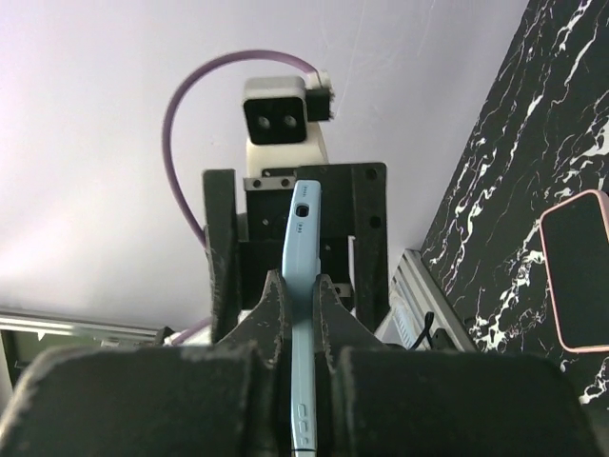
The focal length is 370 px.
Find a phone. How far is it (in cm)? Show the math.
Pixel: (574, 226)
Opposite edges: (574, 195), (574, 351)
Apparent size = 351 - 195 = 156 px
Real size ≈ 15.5 cm
Distance from the camera = focal length × real size / apparent size = 370 × 15.5 / 156 = 36.8 cm
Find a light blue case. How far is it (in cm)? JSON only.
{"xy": [301, 264], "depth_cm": 14.1}
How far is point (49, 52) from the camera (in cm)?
54.5
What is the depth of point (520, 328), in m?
0.436
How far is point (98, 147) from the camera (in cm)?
62.2
